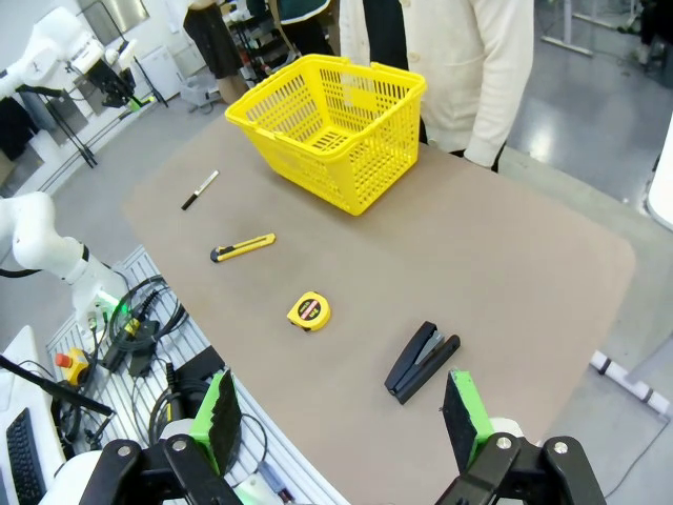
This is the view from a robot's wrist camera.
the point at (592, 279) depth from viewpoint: 20.1 inches
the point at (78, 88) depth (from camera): 129.5 inches
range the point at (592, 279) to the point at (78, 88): 187.4 inches
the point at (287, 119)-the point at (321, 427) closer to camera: the point at (321, 427)
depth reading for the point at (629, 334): 47.7 inches
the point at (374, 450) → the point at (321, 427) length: 3.4 inches
